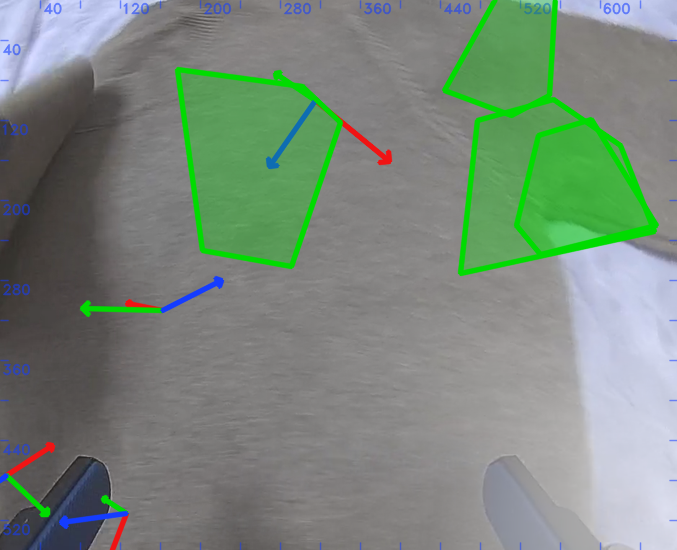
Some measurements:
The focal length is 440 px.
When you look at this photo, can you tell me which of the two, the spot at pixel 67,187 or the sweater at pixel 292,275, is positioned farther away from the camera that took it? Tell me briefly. The spot at pixel 67,187 sits farther back.
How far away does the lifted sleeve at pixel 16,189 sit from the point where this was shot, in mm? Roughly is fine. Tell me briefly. Roughly 199mm.
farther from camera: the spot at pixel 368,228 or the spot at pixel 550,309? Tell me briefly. The spot at pixel 368,228 lies farther out.
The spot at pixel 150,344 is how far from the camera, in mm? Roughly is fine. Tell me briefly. Depth: 200mm.
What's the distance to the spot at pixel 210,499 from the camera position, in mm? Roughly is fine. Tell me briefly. I'd say 172mm.
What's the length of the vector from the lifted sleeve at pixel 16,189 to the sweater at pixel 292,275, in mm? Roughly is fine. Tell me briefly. Close to 166mm.
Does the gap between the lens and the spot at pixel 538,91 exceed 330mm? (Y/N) N
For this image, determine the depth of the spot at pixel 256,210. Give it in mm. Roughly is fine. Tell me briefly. Somewhere near 209mm.
